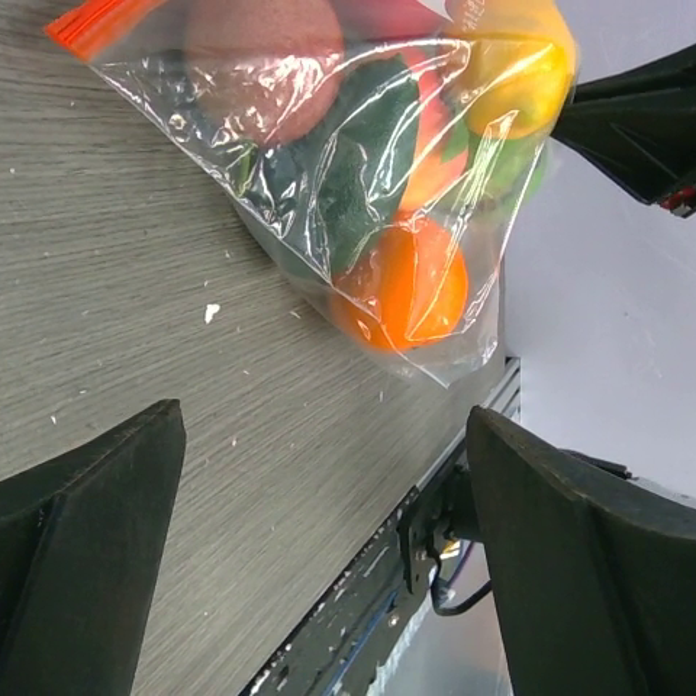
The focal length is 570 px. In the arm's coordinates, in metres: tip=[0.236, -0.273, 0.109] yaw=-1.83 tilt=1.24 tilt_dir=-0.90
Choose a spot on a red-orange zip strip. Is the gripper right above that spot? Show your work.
Red-orange zip strip: at (94, 25)
Spot straight below the gripper: (86, 394)
Error right in the picture ~ -0.015 m
Error up in the picture ~ 0.114 m
Picture right, in the arm's axes = (cos(yaw), sin(yaw)) = (cos(-1.83), sin(-1.83)) = (-0.256, -0.967)
Picture up, in the arm's axes = (-sin(yaw), cos(yaw)) = (0.967, -0.256)
Move = error right * picture right + error up * picture up = -0.015 * (-0.256, -0.967) + 0.114 * (0.967, -0.256) = (0.114, -0.015) m
Goal = tip + move = (0.236, -0.273) + (0.114, -0.015) = (0.350, -0.288) m
Distance to move = sqrt(0.114**2 + (-0.015)**2) = 0.115 m
Lined up (within 0.02 m)? 0.115 >= 0.02, so no
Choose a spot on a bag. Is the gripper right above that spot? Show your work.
Bag: at (371, 131)
Spot straight below the gripper: (86, 394)
Error right in the picture ~ 0.088 m
Error up in the picture ~ 0.107 m
Picture right, in the arm's axes = (cos(yaw), sin(yaw)) = (cos(-1.83), sin(-1.83)) = (-0.256, -0.967)
Picture up, in the arm's axes = (-sin(yaw), cos(yaw)) = (0.967, -0.256)
Move = error right * picture right + error up * picture up = 0.088 * (-0.256, -0.967) + 0.107 * (0.967, -0.256) = (0.081, -0.112) m
Goal = tip + move = (0.236, -0.273) + (0.081, -0.112) = (0.317, -0.385) m
Distance to move = sqrt(0.081**2 + (-0.112)**2) = 0.138 m
Lined up (within 0.02 m)? 0.138 >= 0.02, so no
